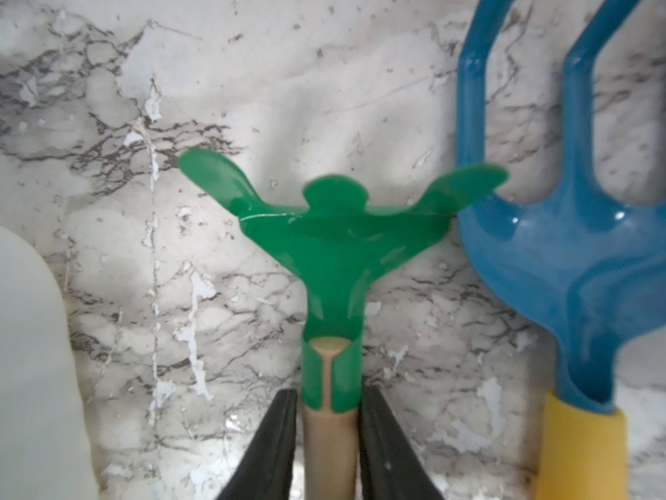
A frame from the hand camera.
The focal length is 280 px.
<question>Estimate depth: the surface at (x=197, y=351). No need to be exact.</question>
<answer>10cm</answer>
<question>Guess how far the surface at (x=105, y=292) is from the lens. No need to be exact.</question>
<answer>10cm</answer>
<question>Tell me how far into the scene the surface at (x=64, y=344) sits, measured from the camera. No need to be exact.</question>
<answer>10cm</answer>
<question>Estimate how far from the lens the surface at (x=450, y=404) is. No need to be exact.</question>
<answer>10cm</answer>
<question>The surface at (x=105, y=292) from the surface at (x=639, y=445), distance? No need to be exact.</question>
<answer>19cm</answer>
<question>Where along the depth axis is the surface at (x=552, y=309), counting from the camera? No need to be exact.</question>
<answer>9cm</answer>
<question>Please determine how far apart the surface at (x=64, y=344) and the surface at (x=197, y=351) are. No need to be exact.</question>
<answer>5cm</answer>
